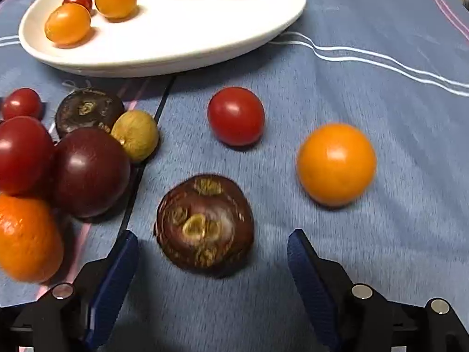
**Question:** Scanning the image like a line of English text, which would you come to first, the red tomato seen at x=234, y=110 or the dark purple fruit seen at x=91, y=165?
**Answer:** the dark purple fruit

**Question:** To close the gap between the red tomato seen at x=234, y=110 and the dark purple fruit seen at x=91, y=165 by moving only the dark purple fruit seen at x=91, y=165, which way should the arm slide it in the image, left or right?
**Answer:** right

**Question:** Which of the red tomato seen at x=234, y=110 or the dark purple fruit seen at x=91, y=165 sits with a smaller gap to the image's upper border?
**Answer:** the red tomato

